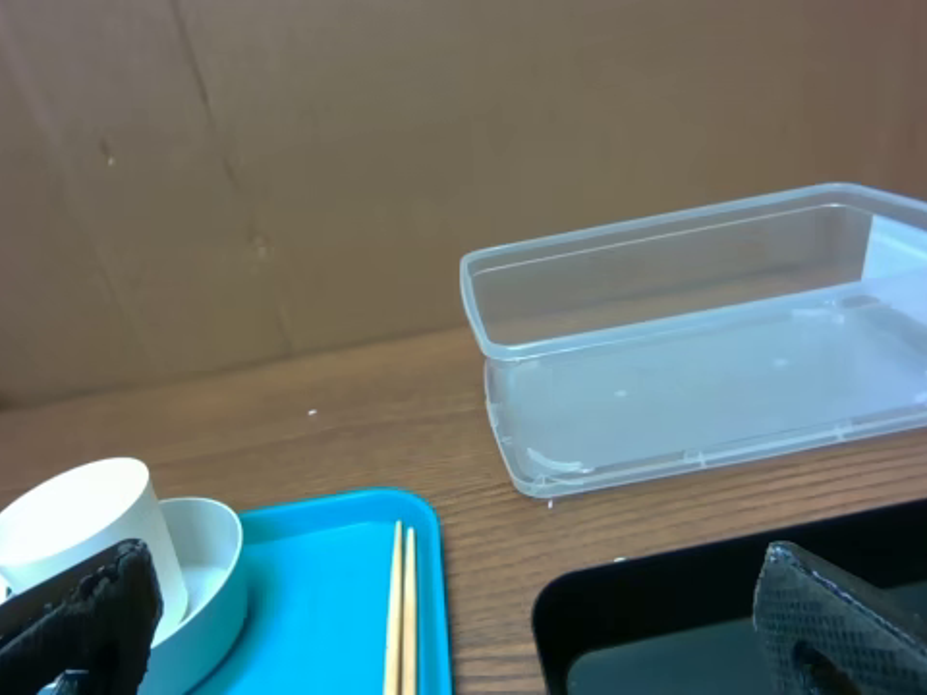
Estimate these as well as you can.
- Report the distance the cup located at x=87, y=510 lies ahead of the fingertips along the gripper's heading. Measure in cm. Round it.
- Roughly 17cm.
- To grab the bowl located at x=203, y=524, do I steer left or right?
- Looks like left.
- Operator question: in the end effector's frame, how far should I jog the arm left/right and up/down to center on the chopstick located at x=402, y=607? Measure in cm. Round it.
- It's 3cm left and 18cm down.
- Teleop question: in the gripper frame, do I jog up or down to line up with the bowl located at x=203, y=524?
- It's down in the gripper's frame.
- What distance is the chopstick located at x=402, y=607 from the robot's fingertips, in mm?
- Roughly 248mm.
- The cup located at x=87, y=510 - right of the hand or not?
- no
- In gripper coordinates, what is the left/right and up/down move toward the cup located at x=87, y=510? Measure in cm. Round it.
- It's 18cm left and 13cm down in the gripper's frame.
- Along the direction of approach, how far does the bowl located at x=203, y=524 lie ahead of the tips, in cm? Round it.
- The bowl located at x=203, y=524: 21cm.
